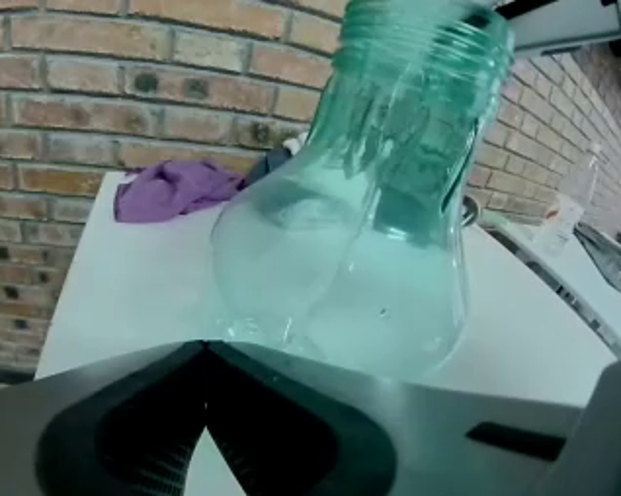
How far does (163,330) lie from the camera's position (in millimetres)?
213

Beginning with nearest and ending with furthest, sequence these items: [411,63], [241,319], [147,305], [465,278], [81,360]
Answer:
[411,63]
[81,360]
[147,305]
[241,319]
[465,278]

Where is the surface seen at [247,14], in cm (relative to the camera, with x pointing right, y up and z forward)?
(-6.7, 32.9, 33.6)

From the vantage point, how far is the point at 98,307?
0.653 feet

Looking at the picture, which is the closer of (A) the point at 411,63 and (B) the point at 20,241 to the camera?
(A) the point at 411,63

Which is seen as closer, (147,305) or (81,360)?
(81,360)

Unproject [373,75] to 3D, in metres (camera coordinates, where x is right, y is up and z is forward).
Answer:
(0.022, 0.052, 0.086)

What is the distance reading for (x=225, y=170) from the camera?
1.471 ft

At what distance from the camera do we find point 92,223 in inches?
10.67

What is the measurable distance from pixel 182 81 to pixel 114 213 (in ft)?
0.722

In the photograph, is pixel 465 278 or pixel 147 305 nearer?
pixel 147 305

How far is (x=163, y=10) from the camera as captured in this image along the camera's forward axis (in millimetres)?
281

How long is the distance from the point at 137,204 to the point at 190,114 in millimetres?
172

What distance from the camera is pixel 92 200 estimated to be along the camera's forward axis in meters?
0.392

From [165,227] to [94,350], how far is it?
180mm

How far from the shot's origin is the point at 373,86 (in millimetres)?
87

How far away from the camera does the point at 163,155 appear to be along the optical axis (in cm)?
40.3

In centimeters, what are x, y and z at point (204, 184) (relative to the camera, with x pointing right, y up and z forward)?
(-14.2, 8.6, 37.7)

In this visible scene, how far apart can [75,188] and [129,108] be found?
0.170 metres

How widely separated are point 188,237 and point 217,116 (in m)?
0.212

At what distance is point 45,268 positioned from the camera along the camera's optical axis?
0.429 m

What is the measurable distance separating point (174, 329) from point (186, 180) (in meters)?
0.214

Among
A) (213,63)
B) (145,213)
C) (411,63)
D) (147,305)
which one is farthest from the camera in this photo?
(213,63)
